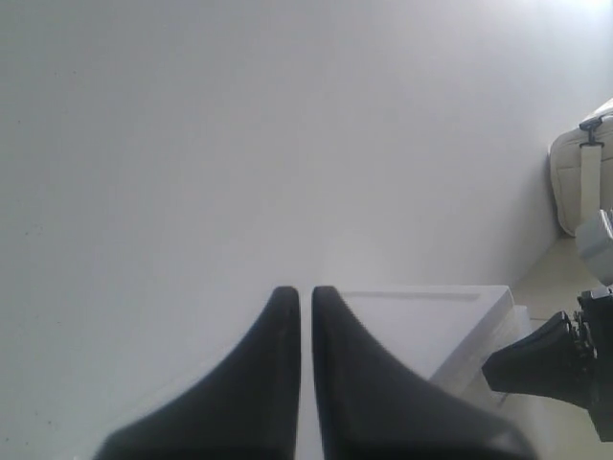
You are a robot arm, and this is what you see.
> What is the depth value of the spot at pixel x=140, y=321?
43.8 cm
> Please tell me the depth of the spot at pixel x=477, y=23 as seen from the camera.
98.0 cm
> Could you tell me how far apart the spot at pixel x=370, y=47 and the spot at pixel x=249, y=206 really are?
34.3 cm
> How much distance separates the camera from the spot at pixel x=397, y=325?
44.2 cm
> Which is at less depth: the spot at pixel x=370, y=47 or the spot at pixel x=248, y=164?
the spot at pixel x=248, y=164
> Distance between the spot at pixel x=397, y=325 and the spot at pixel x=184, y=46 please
35.3 cm
